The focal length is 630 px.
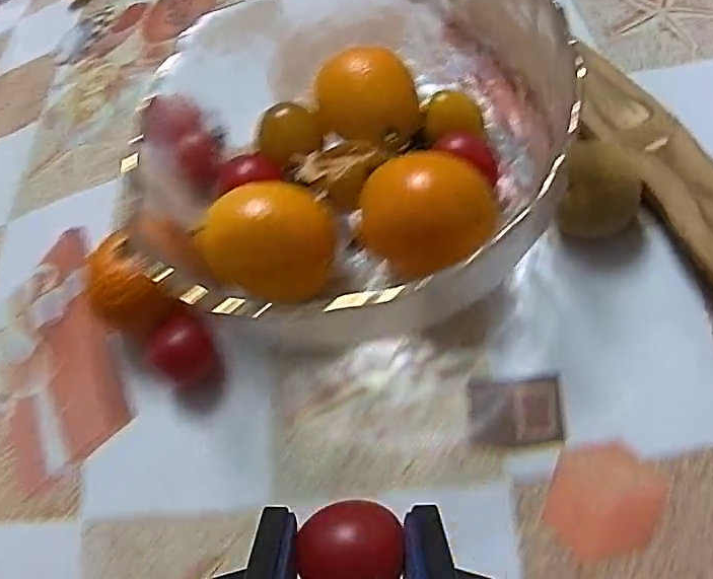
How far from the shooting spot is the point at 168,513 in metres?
0.16

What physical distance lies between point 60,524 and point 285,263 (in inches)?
4.27

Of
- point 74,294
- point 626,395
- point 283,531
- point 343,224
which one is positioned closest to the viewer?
point 283,531

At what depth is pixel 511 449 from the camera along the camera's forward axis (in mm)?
149

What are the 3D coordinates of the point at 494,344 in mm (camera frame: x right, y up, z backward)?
(37, -14, -165)

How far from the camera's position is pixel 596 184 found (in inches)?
6.22

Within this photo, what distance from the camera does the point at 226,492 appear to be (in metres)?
0.16

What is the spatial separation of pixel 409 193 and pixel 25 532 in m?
0.16

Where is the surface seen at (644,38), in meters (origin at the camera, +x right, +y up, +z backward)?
(0.107, 0.098, -0.205)

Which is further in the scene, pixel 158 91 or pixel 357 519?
pixel 158 91

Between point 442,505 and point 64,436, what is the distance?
0.12 meters

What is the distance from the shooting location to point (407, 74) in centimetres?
18.4

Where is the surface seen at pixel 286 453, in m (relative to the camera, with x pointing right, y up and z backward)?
(-0.019, -0.044, -0.163)

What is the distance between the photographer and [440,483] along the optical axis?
0.15 meters

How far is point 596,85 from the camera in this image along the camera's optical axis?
18.7 centimetres

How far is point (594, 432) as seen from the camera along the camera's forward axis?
0.15 m

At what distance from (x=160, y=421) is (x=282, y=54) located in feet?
0.41

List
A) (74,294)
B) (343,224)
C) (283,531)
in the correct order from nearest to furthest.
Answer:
1. (283,531)
2. (343,224)
3. (74,294)

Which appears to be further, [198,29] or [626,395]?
[198,29]

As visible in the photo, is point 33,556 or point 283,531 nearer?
point 283,531

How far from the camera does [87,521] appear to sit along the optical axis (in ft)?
0.55

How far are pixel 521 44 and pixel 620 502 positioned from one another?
0.428 feet

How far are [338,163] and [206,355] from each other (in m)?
0.07
